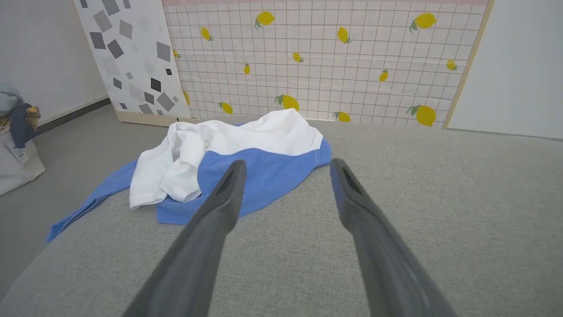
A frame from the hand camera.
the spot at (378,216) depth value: 0.073 m
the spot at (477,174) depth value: 0.311 m
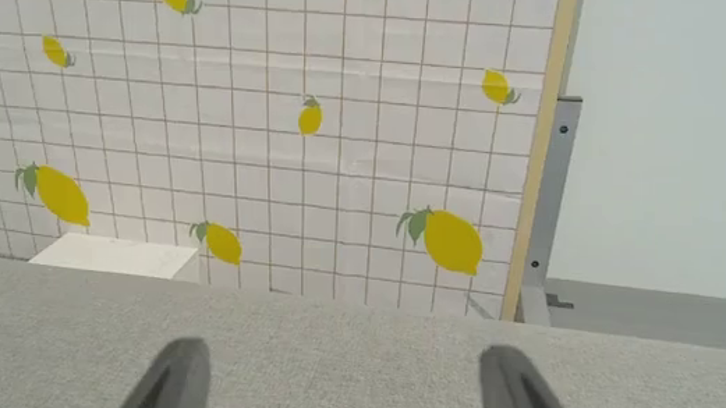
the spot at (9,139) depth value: 1.014 m
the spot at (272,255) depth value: 1.016 m
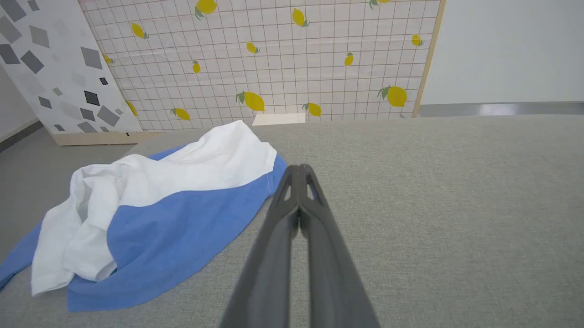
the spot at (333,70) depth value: 0.860 m
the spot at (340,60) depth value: 0.838 m
